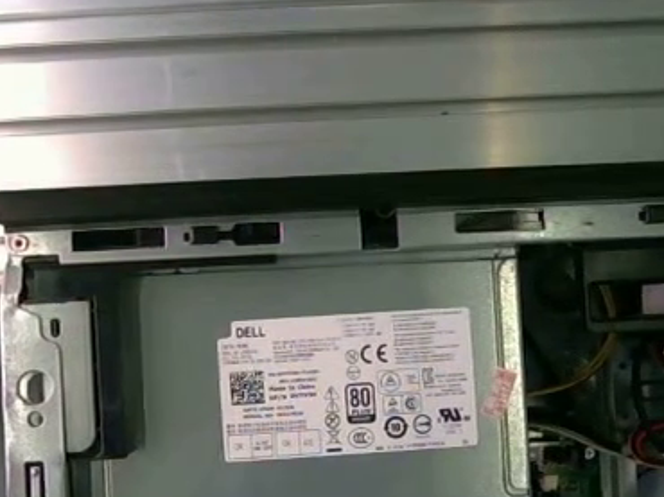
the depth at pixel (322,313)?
approximately 215 millimetres
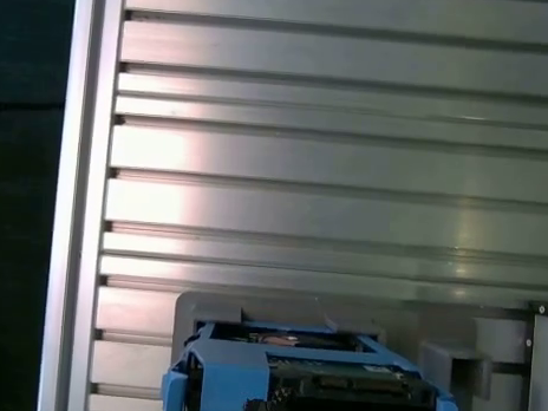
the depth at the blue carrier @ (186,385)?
approximately 174 millimetres
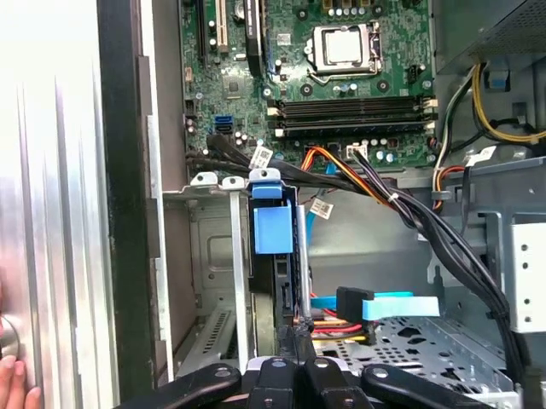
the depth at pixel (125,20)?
approximately 172 millimetres
